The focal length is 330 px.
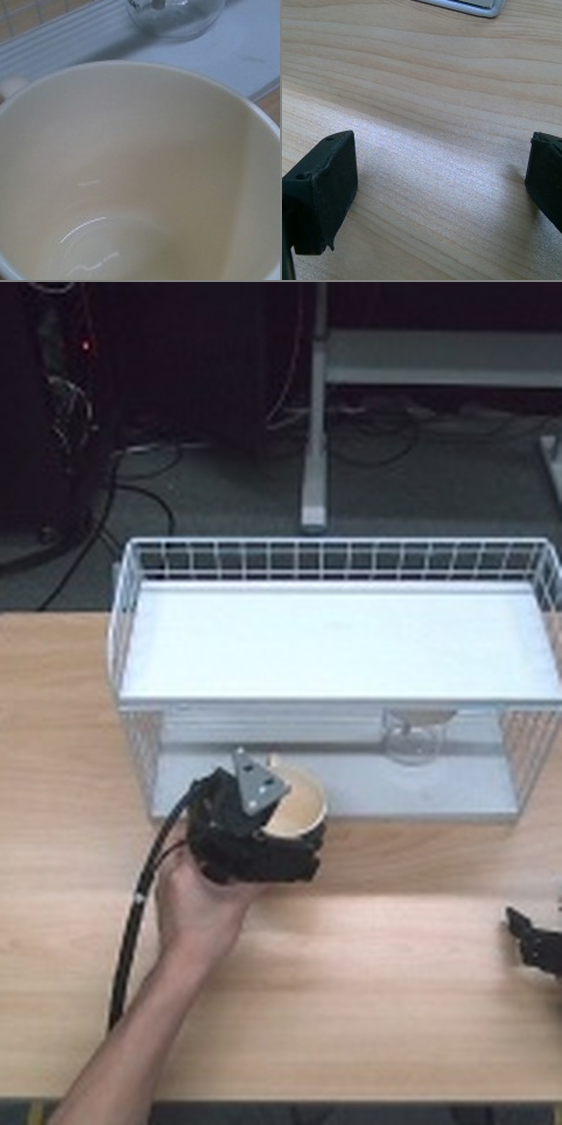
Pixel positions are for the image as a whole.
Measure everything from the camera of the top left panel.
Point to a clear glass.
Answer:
[179,3]

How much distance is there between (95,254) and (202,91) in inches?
3.05

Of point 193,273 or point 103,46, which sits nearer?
point 193,273

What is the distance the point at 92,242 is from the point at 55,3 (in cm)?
24.2

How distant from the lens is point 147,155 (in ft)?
0.408

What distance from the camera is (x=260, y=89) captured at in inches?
8.90

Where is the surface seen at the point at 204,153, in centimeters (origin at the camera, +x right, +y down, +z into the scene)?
(2.0, 0.5, 11.0)

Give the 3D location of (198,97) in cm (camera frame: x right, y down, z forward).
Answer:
(1.7, -1.3, 10.3)

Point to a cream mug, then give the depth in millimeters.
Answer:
(136,198), 140 millimeters

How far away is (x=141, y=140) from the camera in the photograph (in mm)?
120

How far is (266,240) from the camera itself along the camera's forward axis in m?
0.083

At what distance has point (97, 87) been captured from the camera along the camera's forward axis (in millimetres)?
103

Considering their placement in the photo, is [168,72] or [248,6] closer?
[168,72]

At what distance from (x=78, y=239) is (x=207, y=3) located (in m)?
0.177

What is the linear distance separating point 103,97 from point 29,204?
4.2 cm

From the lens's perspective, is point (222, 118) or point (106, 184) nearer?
point (222, 118)

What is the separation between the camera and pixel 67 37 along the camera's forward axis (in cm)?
24.9

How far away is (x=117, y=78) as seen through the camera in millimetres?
103

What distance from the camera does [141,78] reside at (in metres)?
0.104
